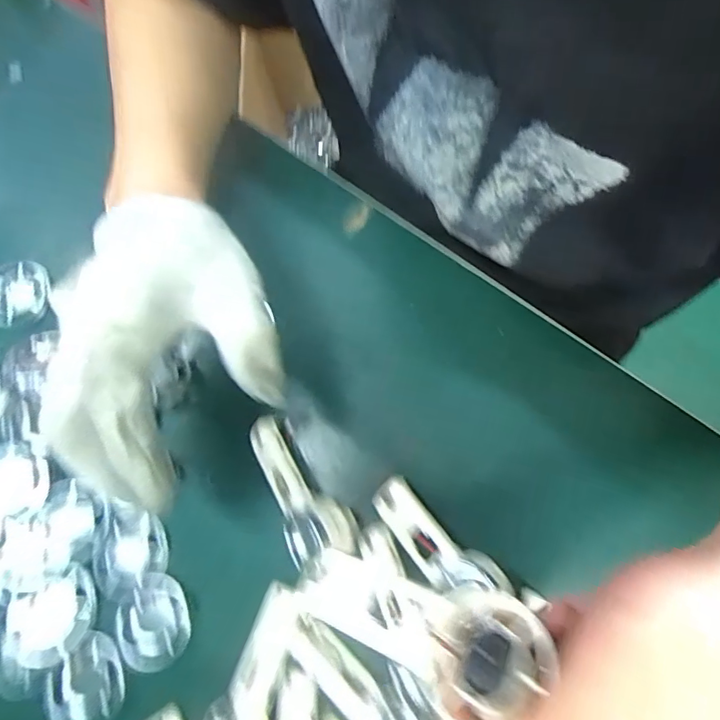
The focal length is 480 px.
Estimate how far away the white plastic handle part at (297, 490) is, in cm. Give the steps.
Edges: (268, 415), (330, 551)
Actual size: about 8.5 cm
Apparent size = sqrt((330 - 268)^2 + (551 - 415)^2) = 149 px
Distance = focal length * actual size / apparent size = 480 * 8.5 / 149 = 27.4 cm
